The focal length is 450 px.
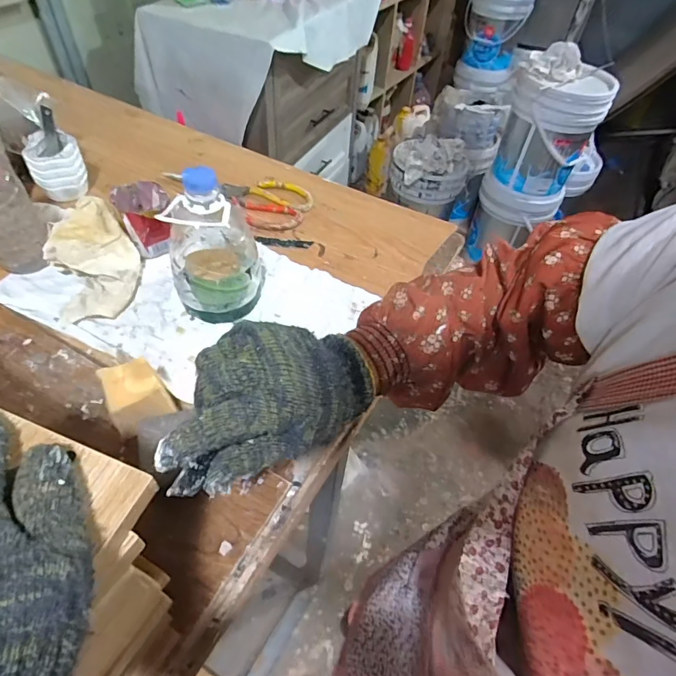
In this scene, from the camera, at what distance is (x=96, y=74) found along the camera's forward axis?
1.390m

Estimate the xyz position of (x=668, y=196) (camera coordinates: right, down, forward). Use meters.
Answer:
(1.598, -0.683, 2.171)

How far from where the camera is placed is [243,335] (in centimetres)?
28.1

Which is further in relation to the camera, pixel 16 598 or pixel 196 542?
pixel 196 542

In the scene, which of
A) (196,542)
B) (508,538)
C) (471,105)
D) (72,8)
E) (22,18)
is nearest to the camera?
(508,538)

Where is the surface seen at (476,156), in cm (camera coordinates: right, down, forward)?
(60.5, -79.2, 195.9)

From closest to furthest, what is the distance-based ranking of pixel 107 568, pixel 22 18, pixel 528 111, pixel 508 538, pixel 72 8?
pixel 107 568
pixel 508 538
pixel 22 18
pixel 72 8
pixel 528 111

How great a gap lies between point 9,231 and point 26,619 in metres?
0.499

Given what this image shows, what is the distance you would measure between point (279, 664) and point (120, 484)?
1.046 meters

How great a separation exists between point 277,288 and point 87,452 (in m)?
0.364

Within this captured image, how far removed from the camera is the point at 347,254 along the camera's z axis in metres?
0.644

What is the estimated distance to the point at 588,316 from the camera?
0.291m

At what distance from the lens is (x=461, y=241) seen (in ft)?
2.250

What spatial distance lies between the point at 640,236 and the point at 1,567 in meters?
0.355

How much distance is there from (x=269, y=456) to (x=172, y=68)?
4.488ft

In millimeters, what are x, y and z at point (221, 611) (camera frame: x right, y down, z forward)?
(-92, 216, 356)

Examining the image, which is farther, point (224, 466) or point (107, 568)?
point (224, 466)

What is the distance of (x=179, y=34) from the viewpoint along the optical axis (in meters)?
1.177

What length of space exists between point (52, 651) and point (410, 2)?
108.74 inches

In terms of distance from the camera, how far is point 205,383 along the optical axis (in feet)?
0.858

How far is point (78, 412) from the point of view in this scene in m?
0.450

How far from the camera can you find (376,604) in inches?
25.38
